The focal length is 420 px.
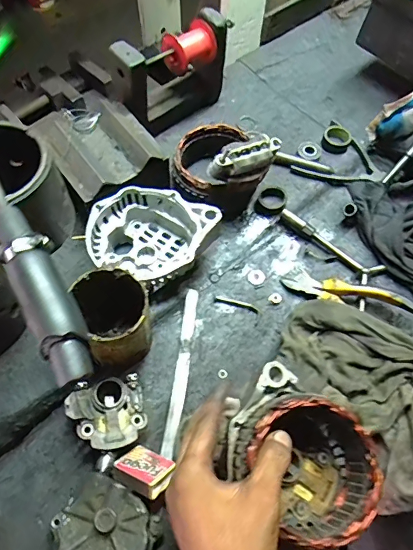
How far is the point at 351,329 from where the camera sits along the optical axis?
0.475 metres

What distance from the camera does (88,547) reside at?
1.194ft

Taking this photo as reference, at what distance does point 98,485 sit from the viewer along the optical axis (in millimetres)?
398

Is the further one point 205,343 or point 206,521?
point 205,343

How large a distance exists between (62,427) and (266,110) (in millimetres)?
553

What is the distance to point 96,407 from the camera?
43.5 cm

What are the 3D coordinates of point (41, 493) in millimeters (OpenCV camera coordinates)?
(-164, 218, 422)

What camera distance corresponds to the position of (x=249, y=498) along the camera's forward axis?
11.65 inches

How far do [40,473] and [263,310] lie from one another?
0.301 metres

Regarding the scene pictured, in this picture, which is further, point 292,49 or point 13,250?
point 292,49

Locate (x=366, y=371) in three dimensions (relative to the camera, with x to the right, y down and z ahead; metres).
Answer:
(0.177, 0.107, 0.467)

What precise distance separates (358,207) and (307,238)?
7.8 cm

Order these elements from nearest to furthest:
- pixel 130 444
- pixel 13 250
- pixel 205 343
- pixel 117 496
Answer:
1. pixel 13 250
2. pixel 117 496
3. pixel 130 444
4. pixel 205 343

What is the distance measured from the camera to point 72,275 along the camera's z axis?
1.711 feet

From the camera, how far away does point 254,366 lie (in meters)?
0.490

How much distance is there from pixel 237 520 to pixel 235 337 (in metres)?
0.234

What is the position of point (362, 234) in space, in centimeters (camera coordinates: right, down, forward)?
(21.0, -5.4, 57.1)

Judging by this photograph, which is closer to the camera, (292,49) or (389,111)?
(389,111)

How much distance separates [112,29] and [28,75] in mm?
245

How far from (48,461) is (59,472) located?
1.6 centimetres

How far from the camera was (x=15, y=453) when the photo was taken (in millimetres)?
442

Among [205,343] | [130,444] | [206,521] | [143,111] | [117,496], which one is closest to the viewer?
[206,521]

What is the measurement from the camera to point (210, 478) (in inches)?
12.54
